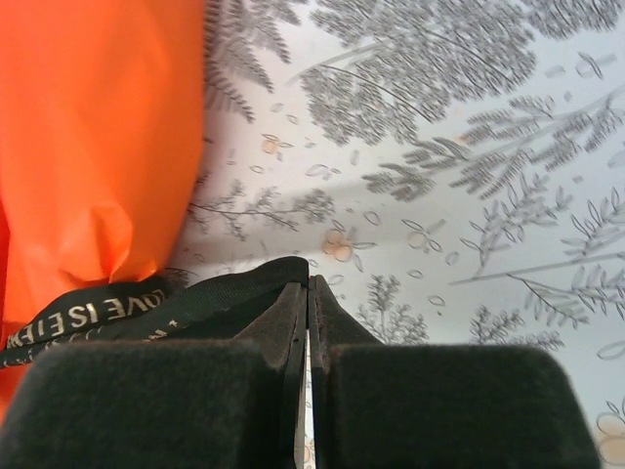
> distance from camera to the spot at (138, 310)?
Around 7.6 in.
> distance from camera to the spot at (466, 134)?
Around 6.8 in.
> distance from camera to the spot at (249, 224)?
Around 8.5 in.
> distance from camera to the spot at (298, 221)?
Around 8.0 in.
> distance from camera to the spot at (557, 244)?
Around 6.3 in.
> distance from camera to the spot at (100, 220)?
Around 7.4 in.
